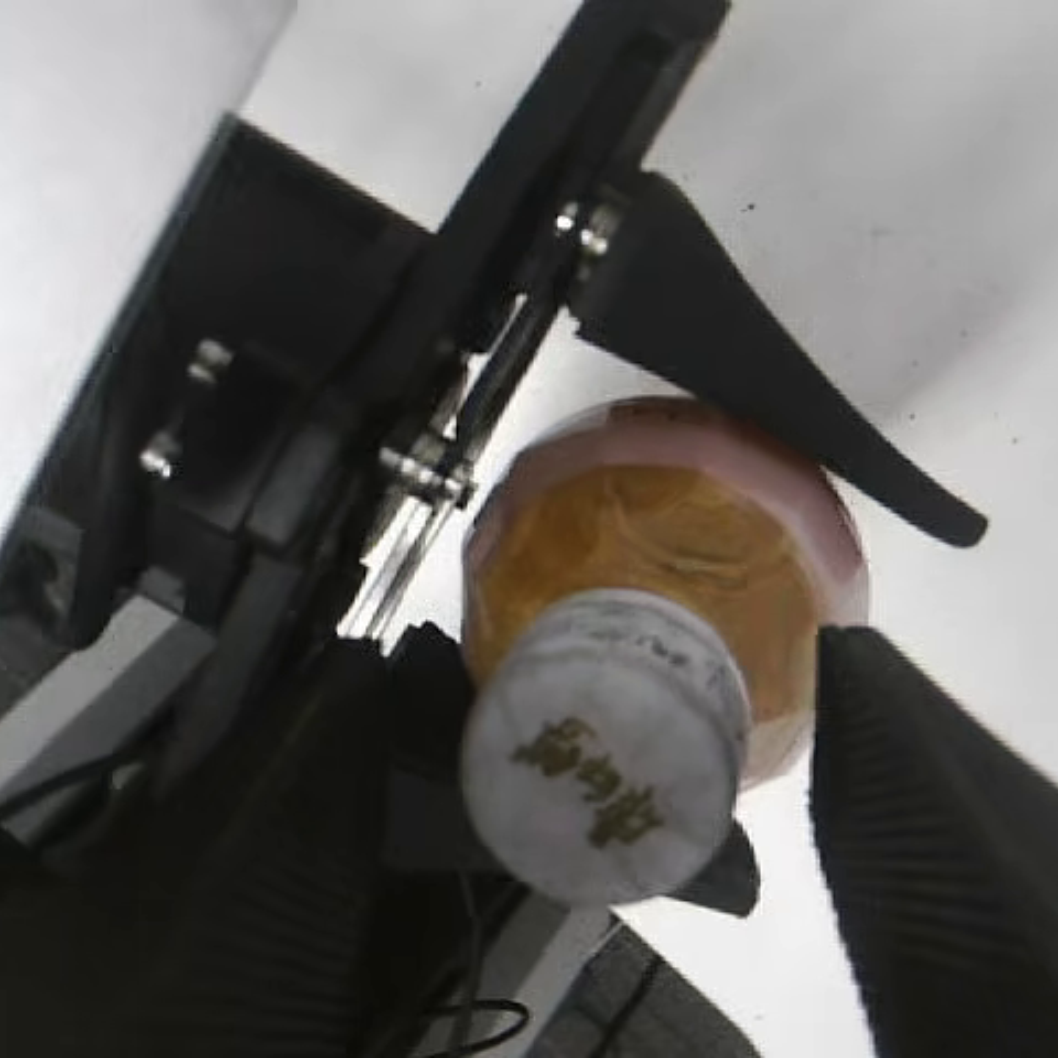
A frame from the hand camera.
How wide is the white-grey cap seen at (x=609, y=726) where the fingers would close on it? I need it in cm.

~2.7 centimetres

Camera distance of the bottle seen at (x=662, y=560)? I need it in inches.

~5.6 inches

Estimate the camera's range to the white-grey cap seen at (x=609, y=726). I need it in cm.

~10.5 centimetres

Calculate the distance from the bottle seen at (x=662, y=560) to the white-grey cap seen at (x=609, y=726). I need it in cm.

~4.0 centimetres

